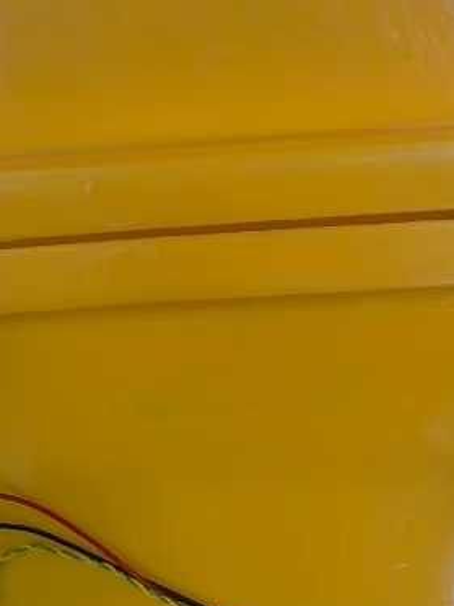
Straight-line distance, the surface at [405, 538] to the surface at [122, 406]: 5 in.
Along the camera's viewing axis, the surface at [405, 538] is 9 in out.
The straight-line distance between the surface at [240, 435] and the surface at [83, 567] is 3 in.
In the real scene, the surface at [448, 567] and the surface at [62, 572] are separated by 6 in, point to point.
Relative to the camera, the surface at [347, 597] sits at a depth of 9 in.
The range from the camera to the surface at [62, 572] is 9 in.
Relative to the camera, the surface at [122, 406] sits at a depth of 9 in.
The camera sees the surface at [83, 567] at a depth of 9 in.
